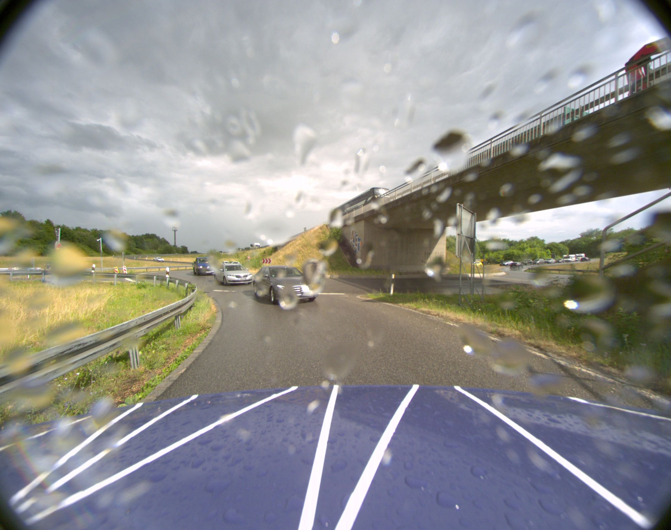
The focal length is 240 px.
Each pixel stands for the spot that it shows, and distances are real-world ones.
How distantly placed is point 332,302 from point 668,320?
8.46 meters

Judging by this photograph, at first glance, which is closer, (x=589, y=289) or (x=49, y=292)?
(x=589, y=289)

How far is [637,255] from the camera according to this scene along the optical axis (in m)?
5.13

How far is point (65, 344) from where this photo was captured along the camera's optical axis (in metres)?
5.47

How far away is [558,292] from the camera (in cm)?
758

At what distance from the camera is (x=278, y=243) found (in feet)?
252

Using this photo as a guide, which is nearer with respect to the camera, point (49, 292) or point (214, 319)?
point (214, 319)

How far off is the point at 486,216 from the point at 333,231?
15.4 m

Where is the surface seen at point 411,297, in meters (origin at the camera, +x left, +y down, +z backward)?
(-3.65, 1.43, -11.44)

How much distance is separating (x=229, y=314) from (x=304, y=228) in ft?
113

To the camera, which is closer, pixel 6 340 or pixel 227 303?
pixel 6 340

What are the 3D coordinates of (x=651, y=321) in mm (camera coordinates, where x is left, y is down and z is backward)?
(-5575, 959, -4180)

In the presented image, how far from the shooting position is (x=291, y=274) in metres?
11.6

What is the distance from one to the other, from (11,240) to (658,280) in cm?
12999

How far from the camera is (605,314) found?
4.82 metres

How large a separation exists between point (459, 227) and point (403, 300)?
4.17 m

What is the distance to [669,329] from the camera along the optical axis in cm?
397

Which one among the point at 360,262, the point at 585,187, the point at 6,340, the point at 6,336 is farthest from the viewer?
the point at 360,262

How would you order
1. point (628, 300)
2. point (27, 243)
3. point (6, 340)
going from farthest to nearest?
point (27, 243), point (6, 340), point (628, 300)

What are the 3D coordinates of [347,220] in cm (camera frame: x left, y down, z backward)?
(-136, -596, -2983)

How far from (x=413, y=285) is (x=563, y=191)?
30.3 feet

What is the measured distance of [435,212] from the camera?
1769 centimetres

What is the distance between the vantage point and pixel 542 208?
16.7 m
